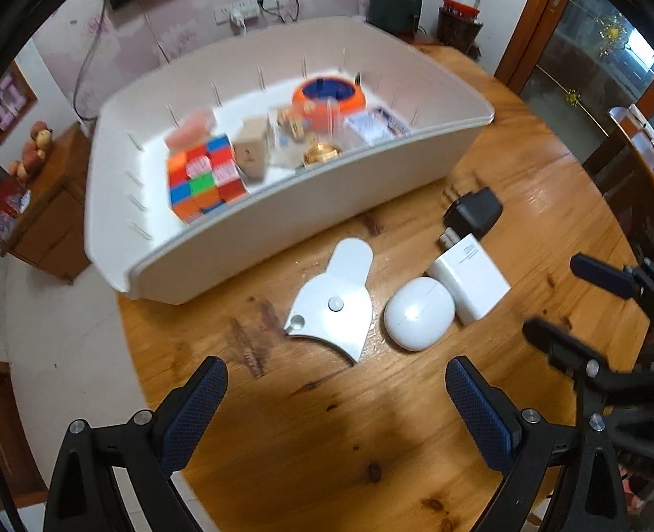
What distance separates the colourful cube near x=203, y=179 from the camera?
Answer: 16.7 cm
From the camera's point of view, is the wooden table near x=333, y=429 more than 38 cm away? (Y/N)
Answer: N
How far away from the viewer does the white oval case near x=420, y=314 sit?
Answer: 16.9 cm
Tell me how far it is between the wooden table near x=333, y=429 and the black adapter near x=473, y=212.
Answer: 19.7 cm
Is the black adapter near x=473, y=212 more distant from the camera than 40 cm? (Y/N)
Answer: N
